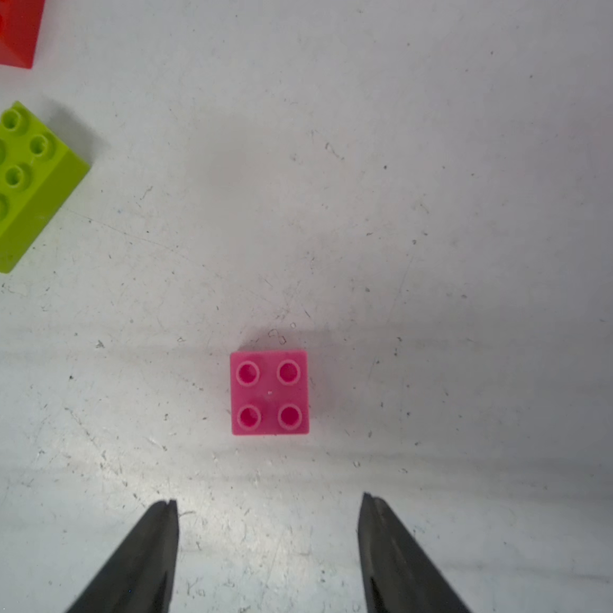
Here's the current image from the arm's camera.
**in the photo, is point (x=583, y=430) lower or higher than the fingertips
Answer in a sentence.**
In the photo, point (x=583, y=430) appears higher than the fingertips.

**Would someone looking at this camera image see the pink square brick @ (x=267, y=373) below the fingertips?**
No.

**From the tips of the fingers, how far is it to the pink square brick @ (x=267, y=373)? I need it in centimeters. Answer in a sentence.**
From the end effector fingertips to the pink square brick @ (x=267, y=373) it is 5.8 centimeters.

